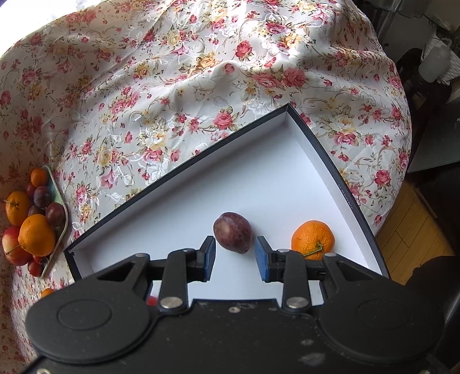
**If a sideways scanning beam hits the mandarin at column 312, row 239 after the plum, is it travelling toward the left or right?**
right

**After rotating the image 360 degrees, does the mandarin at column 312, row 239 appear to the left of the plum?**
no

